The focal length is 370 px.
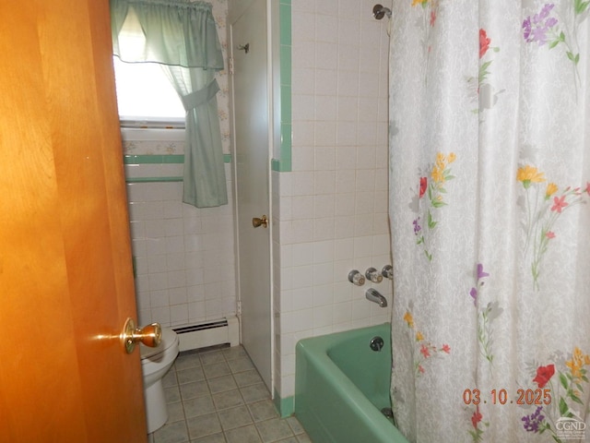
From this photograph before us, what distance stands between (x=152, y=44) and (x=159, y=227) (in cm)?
106

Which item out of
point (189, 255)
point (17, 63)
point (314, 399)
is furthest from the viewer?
point (189, 255)

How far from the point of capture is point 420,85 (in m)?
0.99

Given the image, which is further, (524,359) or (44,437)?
(524,359)

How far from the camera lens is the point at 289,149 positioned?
5.36 feet

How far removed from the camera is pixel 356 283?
6.01 ft

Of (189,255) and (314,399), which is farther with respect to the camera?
(189,255)

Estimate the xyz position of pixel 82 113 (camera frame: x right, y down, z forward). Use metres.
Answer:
(-0.35, -0.18, 0.60)

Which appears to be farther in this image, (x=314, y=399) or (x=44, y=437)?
(x=314, y=399)

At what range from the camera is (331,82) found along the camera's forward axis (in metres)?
1.64

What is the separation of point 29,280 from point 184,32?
6.58 feet

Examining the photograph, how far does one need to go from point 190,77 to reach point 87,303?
6.04 feet

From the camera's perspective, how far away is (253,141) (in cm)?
195

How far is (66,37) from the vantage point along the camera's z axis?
1.84 feet

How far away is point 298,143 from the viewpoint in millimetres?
1642

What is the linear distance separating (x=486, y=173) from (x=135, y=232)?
2.02 m

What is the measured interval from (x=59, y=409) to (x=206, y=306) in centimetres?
202

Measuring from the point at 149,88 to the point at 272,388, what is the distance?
187 centimetres

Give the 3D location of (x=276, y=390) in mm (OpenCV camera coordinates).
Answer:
(-99, 889, 1918)

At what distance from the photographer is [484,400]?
0.90 meters

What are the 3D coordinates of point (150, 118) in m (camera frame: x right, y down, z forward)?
(-0.88, -0.62, 2.22)

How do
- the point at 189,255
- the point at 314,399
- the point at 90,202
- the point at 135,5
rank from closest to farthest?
the point at 90,202
the point at 314,399
the point at 135,5
the point at 189,255

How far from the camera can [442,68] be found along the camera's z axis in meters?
0.89
